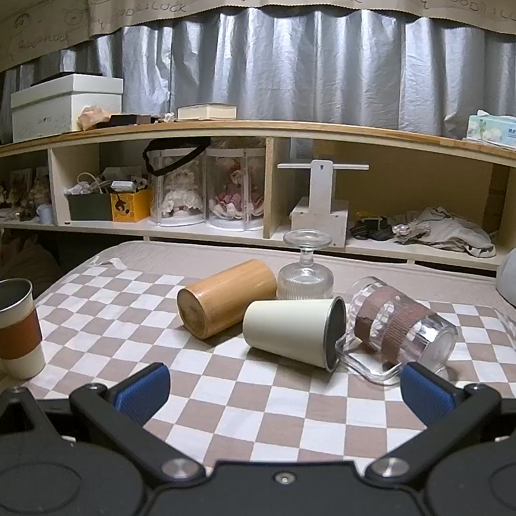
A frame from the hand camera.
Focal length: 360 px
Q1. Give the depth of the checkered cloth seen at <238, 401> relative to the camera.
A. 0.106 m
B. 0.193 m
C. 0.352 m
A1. C. 0.352 m

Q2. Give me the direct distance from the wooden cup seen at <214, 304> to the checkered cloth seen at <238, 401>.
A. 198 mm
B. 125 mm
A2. B. 125 mm

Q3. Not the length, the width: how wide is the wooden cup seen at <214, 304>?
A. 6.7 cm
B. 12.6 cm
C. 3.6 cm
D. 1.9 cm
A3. A. 6.7 cm

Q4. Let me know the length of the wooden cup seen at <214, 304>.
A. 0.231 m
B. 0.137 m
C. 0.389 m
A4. B. 0.137 m

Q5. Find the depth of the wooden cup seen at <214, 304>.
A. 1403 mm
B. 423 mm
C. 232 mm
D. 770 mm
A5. B. 423 mm

